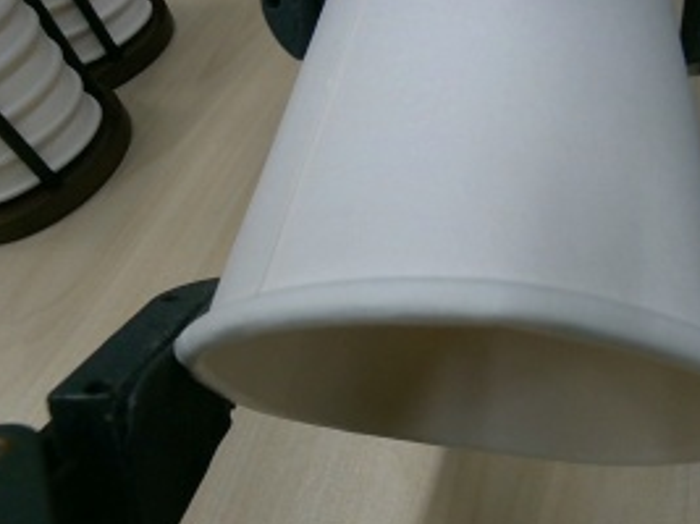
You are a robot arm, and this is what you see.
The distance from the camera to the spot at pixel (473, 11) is 0.070m.
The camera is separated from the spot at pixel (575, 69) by 0.065m.
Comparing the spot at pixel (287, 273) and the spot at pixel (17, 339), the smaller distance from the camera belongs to the spot at pixel (287, 273).
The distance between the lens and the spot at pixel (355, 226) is 0.060m.
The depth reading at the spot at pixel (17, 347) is 0.229m.
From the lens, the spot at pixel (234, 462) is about 0.176m away.
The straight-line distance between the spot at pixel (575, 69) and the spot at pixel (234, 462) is 0.152m.
